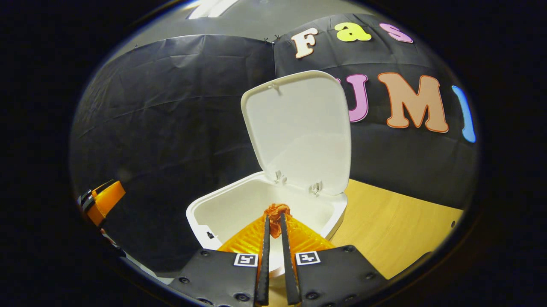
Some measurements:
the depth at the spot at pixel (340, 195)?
18.5 cm.
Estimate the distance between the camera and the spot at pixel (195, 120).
86.4 cm.
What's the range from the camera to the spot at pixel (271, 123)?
23.0 cm.
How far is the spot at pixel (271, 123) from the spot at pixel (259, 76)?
102.1 cm.
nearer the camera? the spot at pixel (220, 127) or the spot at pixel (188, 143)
The spot at pixel (188, 143).
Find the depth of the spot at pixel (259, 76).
91.8 cm.
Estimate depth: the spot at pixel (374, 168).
58.9 cm.
